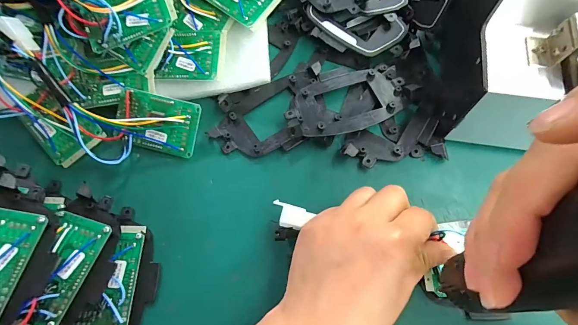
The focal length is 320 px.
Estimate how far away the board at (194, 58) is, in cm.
30.5
